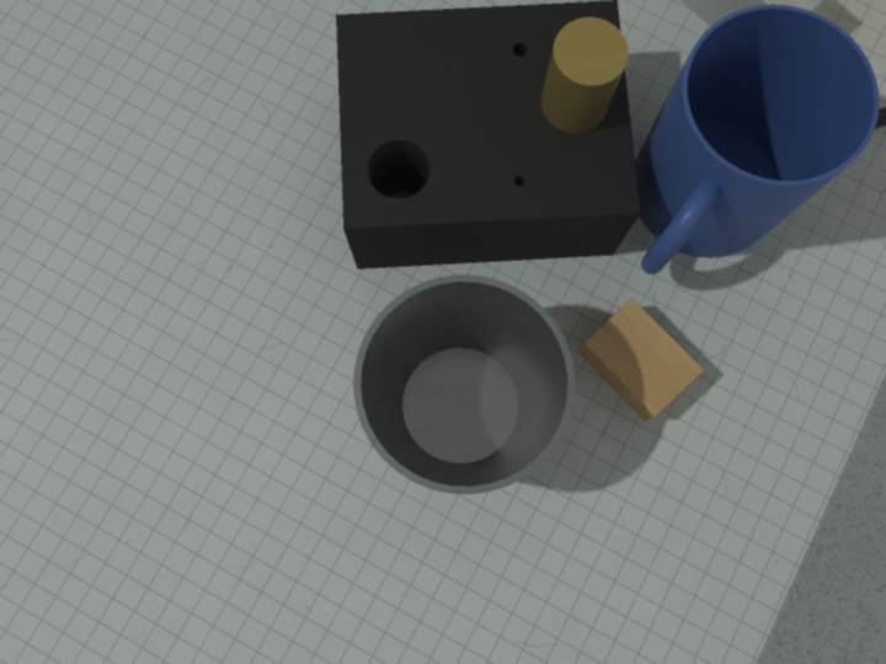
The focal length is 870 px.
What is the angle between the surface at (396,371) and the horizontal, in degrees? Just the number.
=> 80
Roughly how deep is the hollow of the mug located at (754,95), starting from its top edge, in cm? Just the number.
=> 10
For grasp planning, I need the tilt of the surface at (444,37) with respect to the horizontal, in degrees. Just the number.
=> 0
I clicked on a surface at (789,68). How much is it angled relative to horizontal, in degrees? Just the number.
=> 90
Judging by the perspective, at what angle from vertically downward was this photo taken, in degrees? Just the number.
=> 12
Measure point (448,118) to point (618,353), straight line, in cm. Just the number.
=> 13
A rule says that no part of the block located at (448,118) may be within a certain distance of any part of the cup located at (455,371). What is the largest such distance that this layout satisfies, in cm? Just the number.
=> 3
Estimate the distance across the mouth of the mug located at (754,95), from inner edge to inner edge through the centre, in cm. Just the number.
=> 7
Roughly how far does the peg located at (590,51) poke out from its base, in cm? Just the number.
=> 4
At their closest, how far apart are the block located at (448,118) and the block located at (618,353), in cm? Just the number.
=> 3
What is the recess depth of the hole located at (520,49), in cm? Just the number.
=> 1
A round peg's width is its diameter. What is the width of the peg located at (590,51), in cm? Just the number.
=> 3
